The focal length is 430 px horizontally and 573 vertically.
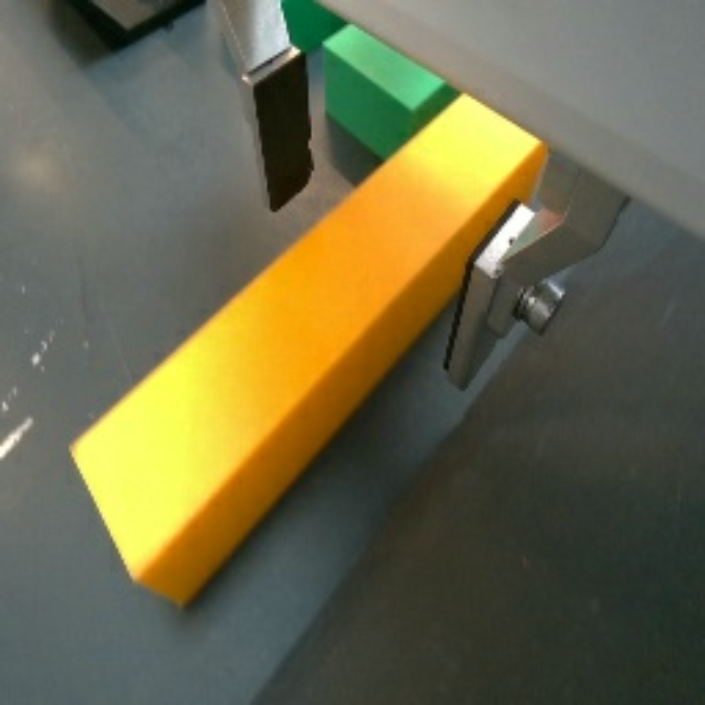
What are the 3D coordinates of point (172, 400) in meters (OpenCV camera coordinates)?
(-0.051, 0.011, 0.127)

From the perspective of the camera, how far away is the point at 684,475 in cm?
9.1

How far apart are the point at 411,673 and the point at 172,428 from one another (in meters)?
0.080

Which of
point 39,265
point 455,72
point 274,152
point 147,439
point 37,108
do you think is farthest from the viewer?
point 37,108

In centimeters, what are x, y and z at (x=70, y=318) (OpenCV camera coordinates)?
(-11.9, -1.1, 18.5)

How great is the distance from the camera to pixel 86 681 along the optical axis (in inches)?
5.12

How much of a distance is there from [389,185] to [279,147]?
0.042 metres

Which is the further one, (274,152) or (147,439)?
(274,152)

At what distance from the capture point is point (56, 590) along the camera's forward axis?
141 mm

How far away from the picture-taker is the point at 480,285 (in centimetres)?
10.1

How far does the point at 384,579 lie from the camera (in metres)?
0.121

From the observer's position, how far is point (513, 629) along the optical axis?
0.089 meters

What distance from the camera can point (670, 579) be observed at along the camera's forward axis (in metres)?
0.080

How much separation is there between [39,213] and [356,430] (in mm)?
180

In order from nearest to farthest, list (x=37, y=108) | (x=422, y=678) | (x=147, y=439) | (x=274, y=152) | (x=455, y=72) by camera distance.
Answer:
(x=455, y=72) → (x=422, y=678) → (x=147, y=439) → (x=274, y=152) → (x=37, y=108)

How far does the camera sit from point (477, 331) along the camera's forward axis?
4.37 inches

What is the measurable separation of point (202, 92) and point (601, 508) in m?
0.253

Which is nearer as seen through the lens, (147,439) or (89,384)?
(147,439)

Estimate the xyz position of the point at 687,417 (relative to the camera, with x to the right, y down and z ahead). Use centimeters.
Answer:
(8.0, 1.1, 10.0)

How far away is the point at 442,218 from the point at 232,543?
11.2 centimetres

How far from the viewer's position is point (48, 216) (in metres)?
0.211

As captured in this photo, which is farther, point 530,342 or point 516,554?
point 530,342
